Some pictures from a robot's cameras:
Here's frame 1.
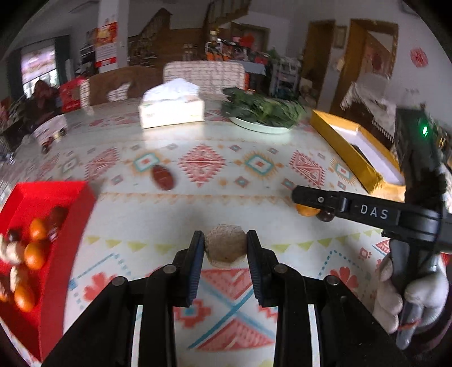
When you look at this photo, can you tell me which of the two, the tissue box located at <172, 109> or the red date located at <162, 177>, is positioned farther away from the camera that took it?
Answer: tissue box
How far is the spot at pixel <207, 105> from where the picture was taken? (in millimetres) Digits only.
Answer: 470
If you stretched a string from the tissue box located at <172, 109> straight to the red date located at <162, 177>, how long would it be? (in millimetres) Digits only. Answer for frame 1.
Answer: 199
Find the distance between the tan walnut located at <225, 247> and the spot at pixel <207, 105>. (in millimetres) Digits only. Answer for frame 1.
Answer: 466
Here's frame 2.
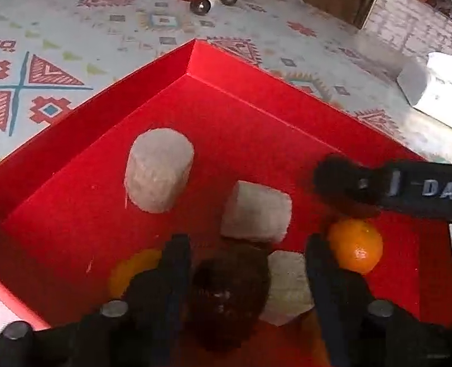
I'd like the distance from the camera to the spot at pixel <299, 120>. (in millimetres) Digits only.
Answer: 267
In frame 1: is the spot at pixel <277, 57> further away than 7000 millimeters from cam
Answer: No
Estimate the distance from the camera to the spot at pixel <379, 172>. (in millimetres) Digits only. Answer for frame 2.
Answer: 146
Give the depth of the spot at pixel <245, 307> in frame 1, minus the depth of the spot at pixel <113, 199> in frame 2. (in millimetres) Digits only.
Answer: -49
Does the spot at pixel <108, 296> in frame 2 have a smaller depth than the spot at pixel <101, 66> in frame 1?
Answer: Yes
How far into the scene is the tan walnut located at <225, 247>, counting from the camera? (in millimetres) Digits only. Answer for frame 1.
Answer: 109
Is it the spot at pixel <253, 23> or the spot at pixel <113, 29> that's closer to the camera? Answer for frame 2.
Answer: spot at pixel <113, 29>
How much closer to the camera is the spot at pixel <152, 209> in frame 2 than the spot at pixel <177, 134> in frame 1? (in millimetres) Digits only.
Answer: 150
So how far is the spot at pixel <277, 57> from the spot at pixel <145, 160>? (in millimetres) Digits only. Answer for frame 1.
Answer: 4097
